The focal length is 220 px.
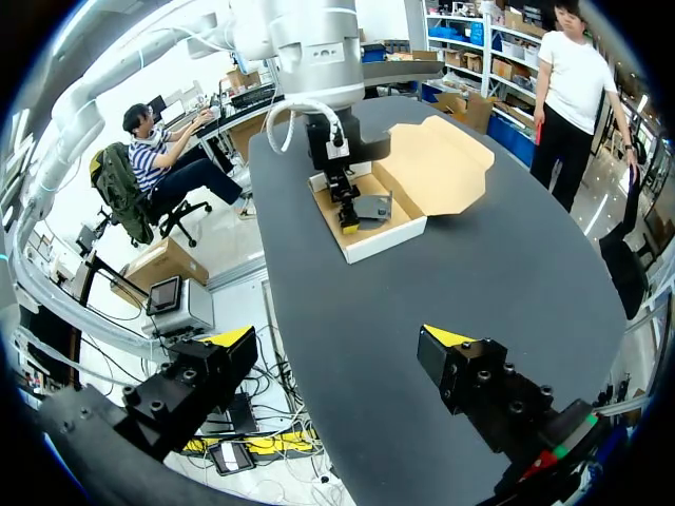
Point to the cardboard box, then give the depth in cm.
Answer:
(377, 240), 33.1 cm

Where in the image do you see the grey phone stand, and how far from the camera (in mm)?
(374, 207), 386 mm

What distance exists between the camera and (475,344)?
73 mm

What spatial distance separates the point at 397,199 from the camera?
15.82 inches

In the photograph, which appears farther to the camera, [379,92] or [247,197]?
[379,92]

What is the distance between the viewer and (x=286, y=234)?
0.401 metres

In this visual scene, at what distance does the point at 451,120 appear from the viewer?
0.599 meters

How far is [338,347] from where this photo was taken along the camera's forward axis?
0.911ft

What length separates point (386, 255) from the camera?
0.345 metres

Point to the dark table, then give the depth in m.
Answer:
[475, 286], 0.291 m

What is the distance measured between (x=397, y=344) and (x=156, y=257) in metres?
1.289

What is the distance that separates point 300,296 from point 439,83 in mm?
3360

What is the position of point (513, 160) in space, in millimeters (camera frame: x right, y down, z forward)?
(496, -267, 451)

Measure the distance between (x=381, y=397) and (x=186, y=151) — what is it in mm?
1994

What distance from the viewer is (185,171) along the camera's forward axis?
3.859 feet

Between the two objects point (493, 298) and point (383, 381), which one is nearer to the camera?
point (383, 381)

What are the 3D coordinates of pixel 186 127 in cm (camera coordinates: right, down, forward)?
(-123.9, -102.0, 124.5)

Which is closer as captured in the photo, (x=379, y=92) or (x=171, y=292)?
(x=171, y=292)

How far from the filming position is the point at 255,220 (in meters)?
1.538

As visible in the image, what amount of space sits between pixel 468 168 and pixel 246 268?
126.3 cm
